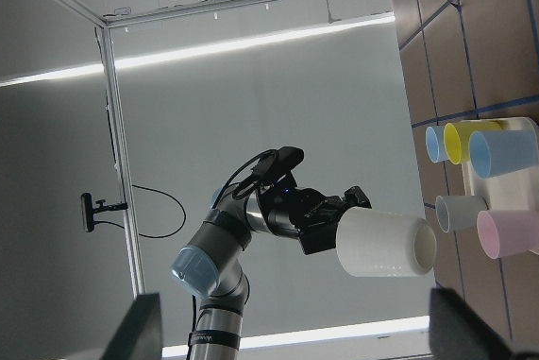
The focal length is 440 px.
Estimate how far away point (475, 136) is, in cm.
69.9
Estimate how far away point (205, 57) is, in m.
2.645
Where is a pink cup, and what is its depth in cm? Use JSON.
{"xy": [509, 232], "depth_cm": 66.5}
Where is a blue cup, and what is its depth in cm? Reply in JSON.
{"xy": [507, 151], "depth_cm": 65.4}
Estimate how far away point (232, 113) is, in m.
2.624
